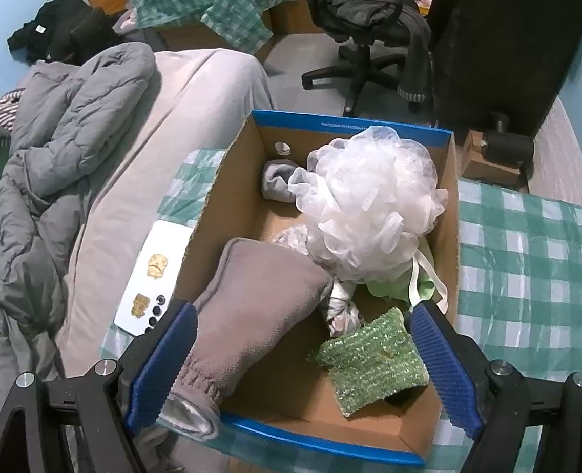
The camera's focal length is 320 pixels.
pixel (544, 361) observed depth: 26.2cm
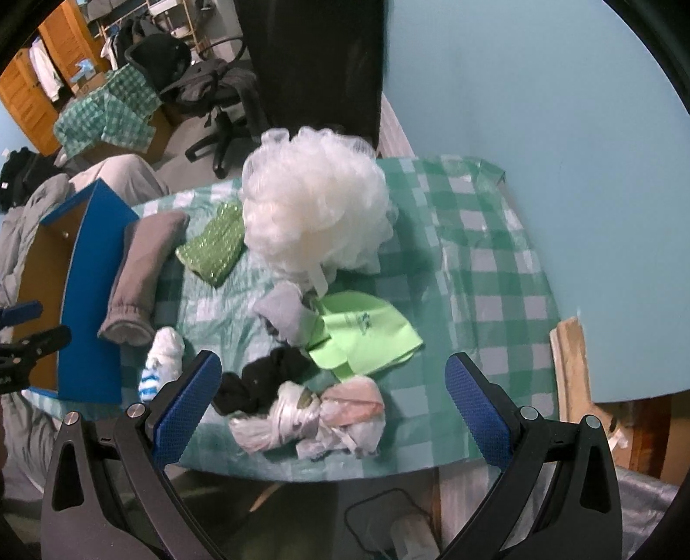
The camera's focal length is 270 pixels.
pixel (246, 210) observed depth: 22.9cm
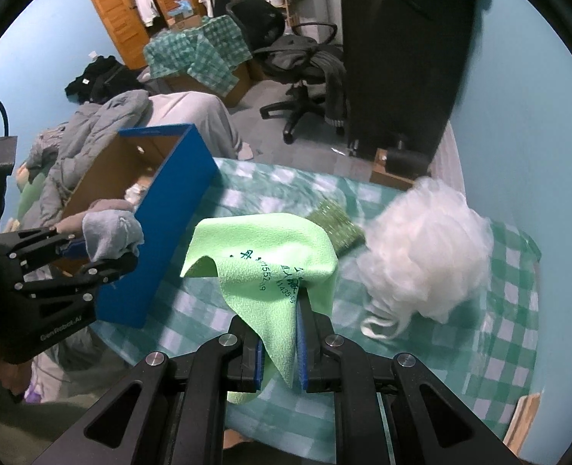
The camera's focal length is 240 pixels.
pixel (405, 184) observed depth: 107.7cm
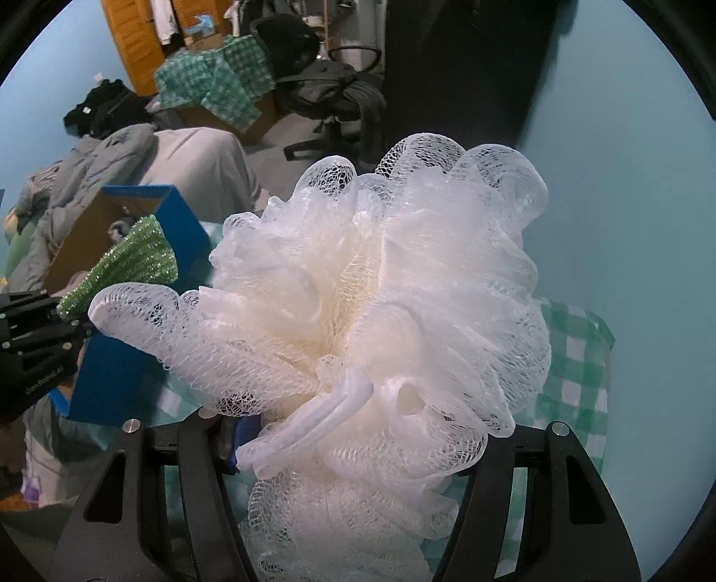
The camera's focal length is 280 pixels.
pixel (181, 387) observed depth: 27.7cm
